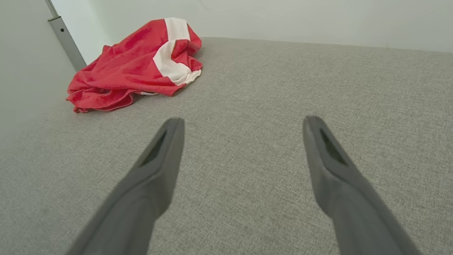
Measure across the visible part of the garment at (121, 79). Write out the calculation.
True size ≈ 22.4 cm
Edge pixels: (74, 105), (198, 37)
Size in the image = √((198 − 74)² + (105 − 37)²) = 141 px
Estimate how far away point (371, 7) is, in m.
0.55
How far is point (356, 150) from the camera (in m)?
0.23
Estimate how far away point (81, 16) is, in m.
1.09
